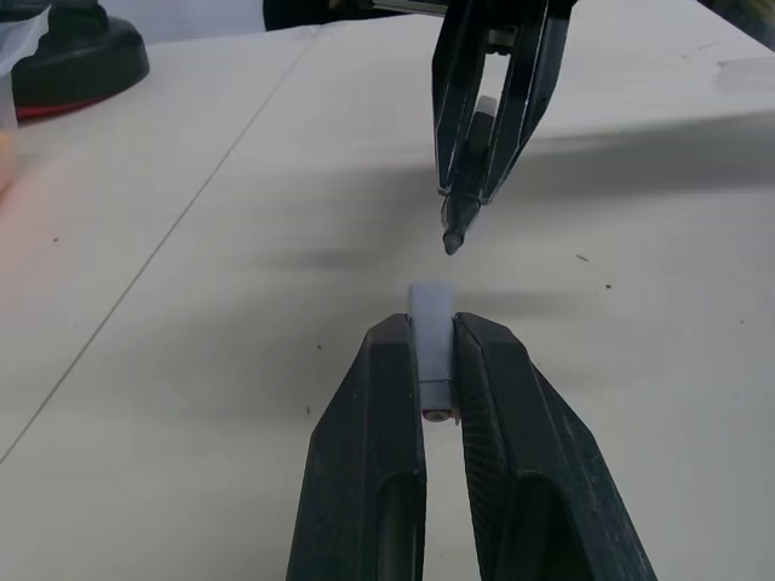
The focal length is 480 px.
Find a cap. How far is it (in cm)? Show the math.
Pixel: (432, 329)
Edges: (429, 281), (435, 421)
Size in the image = √((435 − 429)² + (421 − 281)²) = 140 px
Actual size ≈ 2.8 cm
Depth = focal length × actual size ÷ size in the image = 480 × 2.8 ÷ 140 = 9.6 cm
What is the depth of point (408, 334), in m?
0.086
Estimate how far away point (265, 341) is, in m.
0.195
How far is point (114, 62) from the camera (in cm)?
45.4
